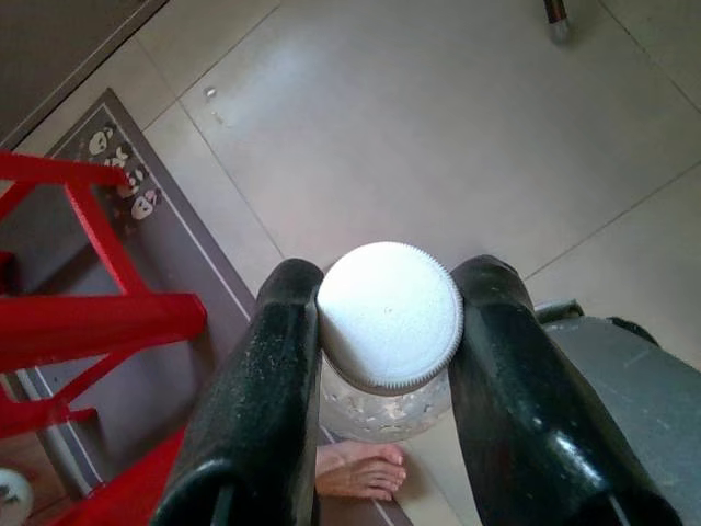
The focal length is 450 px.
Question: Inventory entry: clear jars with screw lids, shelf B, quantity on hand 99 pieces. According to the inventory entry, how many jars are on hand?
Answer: The entry lists 99 pieces on hand.

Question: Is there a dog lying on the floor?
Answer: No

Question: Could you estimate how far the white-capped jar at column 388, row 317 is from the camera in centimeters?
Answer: Looks like 8 cm.

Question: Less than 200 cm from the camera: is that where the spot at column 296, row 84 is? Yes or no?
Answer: Yes

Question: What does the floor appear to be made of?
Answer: Tiles, probably ceramic

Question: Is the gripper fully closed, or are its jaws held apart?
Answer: Held apart, partly open

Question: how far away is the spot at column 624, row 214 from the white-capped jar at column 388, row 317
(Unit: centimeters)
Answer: roughly 62 cm

